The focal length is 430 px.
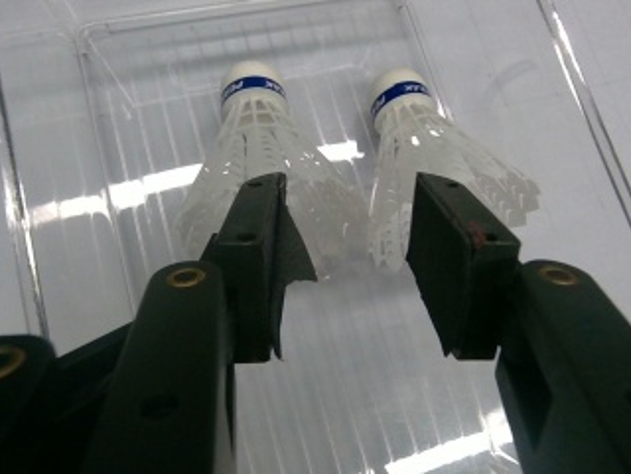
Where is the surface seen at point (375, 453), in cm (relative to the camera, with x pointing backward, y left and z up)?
(-16.7, -2.4, -8.5)

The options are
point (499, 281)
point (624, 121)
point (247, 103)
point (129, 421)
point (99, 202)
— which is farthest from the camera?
point (624, 121)

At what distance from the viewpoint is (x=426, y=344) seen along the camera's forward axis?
178 millimetres

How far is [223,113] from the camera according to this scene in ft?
0.53

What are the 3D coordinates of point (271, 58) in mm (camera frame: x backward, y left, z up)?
(-198, 20, 82)

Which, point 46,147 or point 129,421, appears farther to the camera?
point 46,147

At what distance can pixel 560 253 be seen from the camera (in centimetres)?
19.5

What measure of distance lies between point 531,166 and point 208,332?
7.47 inches

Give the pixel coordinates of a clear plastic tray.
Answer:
[14, 198]

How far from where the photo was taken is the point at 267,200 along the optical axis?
97 mm

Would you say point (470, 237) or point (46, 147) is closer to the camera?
point (470, 237)

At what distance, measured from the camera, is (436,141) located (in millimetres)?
147

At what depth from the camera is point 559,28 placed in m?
0.22

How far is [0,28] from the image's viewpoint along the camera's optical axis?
0.18 meters

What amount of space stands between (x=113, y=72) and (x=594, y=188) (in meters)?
0.23

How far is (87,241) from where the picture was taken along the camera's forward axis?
171 mm

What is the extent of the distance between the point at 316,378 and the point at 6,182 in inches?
5.71

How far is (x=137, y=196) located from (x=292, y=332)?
84 millimetres
